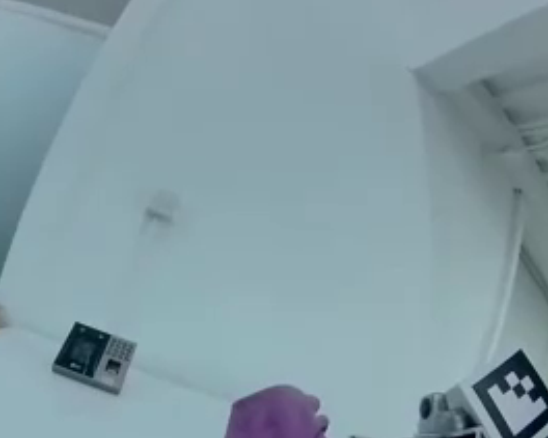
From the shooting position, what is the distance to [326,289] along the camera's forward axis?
3.867ft

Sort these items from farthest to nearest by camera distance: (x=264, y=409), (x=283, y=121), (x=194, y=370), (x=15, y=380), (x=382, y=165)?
(x=382, y=165) → (x=283, y=121) → (x=194, y=370) → (x=15, y=380) → (x=264, y=409)

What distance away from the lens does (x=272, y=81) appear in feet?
3.966

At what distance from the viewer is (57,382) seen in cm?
44.1

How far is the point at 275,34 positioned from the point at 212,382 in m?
1.322

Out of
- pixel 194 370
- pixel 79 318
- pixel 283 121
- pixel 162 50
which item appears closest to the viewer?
pixel 79 318

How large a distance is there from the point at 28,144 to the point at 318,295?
1287 millimetres

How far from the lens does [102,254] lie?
0.822 m

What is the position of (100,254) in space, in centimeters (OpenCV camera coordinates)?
(-49.6, 8.2, 81.9)

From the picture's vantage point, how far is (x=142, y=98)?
37.91 inches

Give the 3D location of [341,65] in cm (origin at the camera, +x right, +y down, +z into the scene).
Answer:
(30.1, -65.2, 139.8)

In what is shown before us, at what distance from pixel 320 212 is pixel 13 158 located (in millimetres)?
1214

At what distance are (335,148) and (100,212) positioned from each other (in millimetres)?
891

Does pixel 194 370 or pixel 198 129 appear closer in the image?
pixel 194 370

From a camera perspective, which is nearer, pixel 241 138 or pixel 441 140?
pixel 241 138

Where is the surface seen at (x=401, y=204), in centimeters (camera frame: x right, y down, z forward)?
(55.4, -7.7, 144.0)

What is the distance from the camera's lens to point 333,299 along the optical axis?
118.7cm

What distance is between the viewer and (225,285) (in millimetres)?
988

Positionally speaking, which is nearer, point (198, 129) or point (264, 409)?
point (264, 409)

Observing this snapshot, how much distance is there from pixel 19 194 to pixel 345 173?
127.2cm

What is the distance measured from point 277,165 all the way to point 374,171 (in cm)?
46.1

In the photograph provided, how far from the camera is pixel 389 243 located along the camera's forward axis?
4.494ft

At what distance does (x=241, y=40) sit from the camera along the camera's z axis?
1.184 meters
